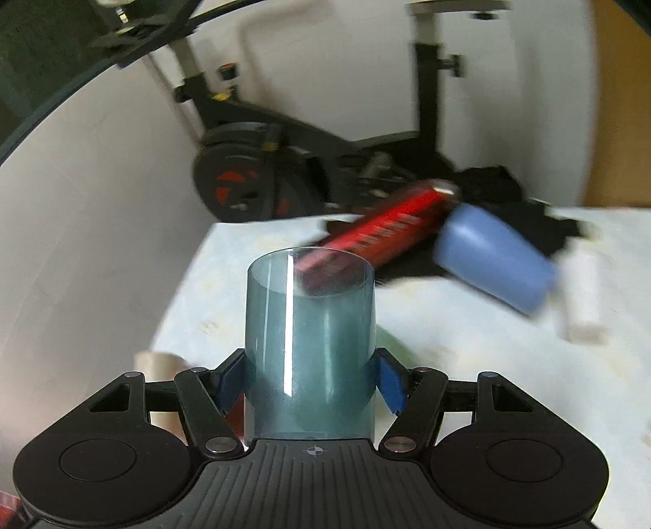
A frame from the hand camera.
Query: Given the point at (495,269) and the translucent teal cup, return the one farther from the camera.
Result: The point at (495,269).
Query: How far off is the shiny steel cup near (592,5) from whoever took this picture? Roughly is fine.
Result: Shiny steel cup not visible.
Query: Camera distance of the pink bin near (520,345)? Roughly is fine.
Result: Not in view.
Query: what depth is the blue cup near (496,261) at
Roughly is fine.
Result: 0.23 m.
